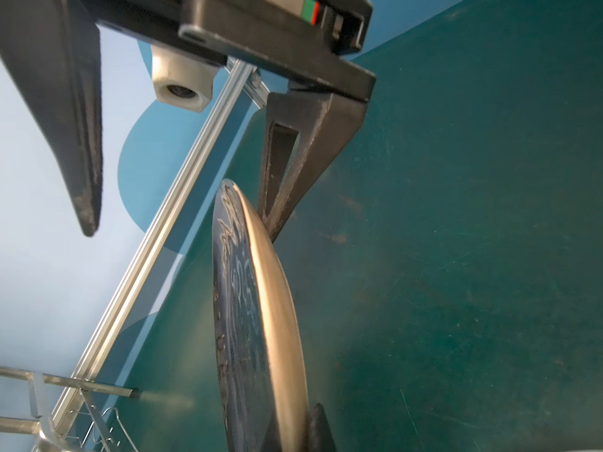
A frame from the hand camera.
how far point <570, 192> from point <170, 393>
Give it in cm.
approx 49.0cm

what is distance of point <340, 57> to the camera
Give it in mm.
93mm, roughly.

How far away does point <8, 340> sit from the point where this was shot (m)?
0.389m from the camera.

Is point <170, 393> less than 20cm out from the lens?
No.

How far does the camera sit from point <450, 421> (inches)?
7.2in from the camera.

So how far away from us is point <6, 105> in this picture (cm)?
Roughly 41.8cm.

